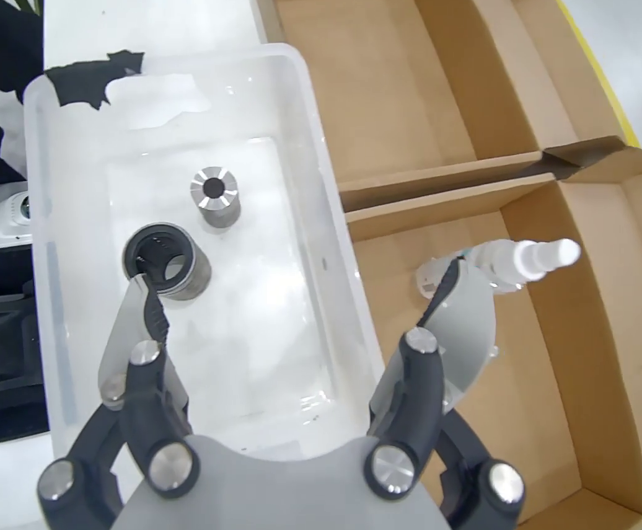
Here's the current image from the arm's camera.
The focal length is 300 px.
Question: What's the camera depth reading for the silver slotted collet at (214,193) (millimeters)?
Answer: 232

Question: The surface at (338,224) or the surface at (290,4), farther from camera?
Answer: surface at (290,4)

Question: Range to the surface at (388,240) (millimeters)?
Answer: 305

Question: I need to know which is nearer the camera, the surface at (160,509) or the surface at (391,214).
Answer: surface at (160,509)

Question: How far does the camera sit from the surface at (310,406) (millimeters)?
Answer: 267

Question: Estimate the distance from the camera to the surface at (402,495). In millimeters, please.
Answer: 54

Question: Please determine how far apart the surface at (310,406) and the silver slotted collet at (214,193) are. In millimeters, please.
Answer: 205

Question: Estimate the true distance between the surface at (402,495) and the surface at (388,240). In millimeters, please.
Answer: 265

